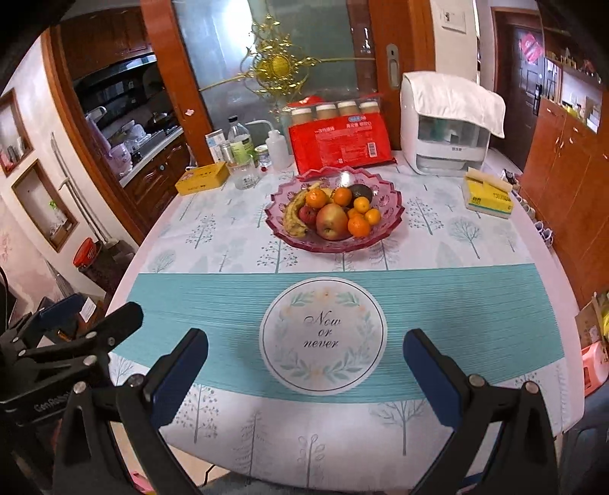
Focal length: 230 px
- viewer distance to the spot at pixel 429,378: 0.08 m
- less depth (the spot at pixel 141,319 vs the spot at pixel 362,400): The spot at pixel 141,319
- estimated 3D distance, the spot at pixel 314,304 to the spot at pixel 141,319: 0.29 m
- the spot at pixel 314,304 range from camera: 0.39 m
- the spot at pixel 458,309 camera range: 0.33 m
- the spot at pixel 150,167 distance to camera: 1.30 m
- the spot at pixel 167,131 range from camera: 1.55 m
